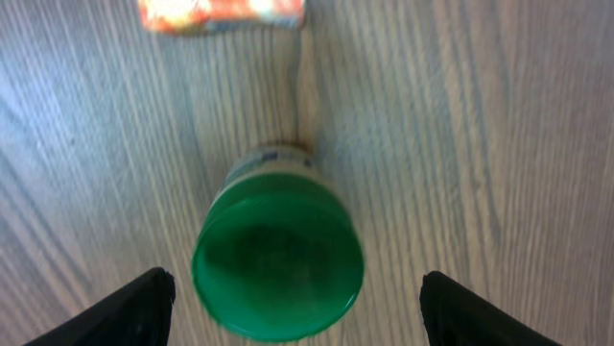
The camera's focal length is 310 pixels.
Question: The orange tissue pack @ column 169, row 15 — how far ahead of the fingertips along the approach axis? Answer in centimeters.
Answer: The orange tissue pack @ column 169, row 15: 8.5 cm.

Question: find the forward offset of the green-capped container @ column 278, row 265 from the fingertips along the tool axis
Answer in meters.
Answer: Around 0.018 m to go.

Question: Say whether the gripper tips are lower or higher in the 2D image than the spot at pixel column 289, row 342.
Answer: In the 2D image, the gripper tips appear higher than the spot at pixel column 289, row 342.

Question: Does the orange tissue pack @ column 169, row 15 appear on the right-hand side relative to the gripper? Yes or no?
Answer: No

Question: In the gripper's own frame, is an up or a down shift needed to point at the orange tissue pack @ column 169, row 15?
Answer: Go up.

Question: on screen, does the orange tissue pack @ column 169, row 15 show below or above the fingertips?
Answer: In the picture, the orange tissue pack @ column 169, row 15 is above the fingertips.

